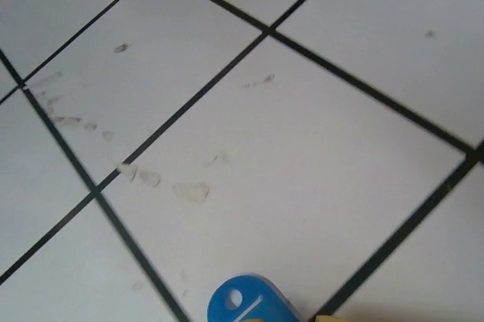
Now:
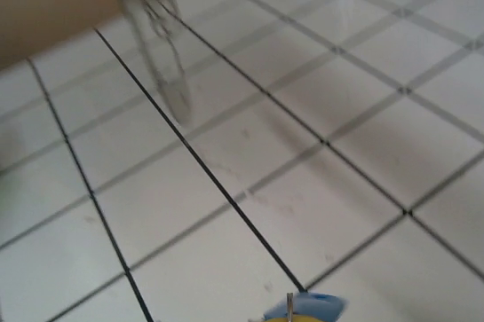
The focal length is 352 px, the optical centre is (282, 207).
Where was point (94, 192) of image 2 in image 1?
out of view
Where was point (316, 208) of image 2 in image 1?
[259, 177]
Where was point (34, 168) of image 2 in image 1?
out of view
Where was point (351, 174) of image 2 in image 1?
[328, 86]
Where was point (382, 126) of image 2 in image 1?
out of view
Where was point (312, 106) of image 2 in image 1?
out of view
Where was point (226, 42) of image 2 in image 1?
out of view
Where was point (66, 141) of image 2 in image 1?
out of view
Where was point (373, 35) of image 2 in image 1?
out of view
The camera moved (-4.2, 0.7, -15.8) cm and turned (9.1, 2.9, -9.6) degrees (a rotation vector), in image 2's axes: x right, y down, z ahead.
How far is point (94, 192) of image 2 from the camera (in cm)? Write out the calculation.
In image 1: out of view, so can't triangulate
Depth by eye: about 32.9 cm
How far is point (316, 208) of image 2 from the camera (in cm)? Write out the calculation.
In image 1: (259, 177)
Lens distortion: small
With the camera's turn undone = (259, 177) rotated by (-9.1, -2.9, 9.6) degrees = (242, 228)
Shift in x = 242 - 316 = -74 px
Pixels from centre = 242 - 282 = -40 px
Depth = (focal length * move right - pixels from centre * move ahead) / shift = (352 * (-4.2) - (-40) * (-15.8)) / (-74) = (-1478.4 - 632) / (-74) = -2110.4 / (-74) = 28.5 cm
